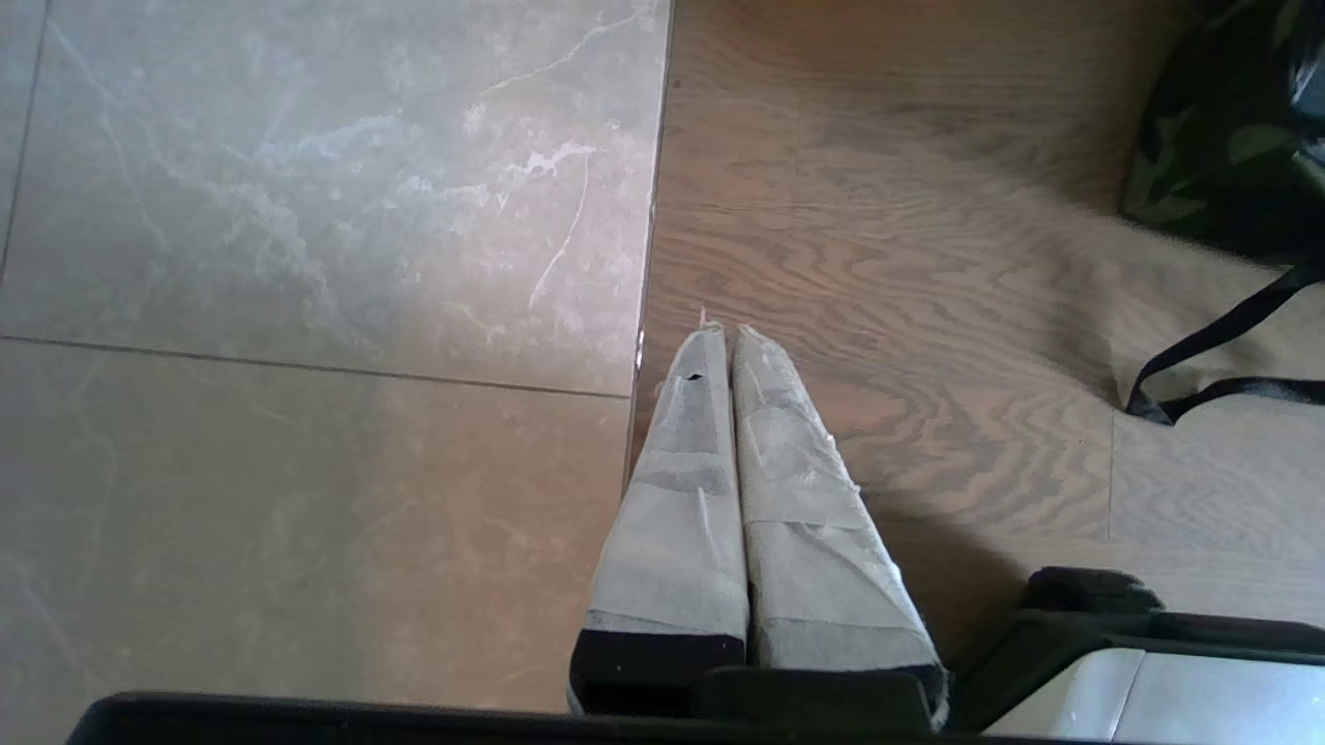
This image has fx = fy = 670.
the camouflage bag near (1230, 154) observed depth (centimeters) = 49.1
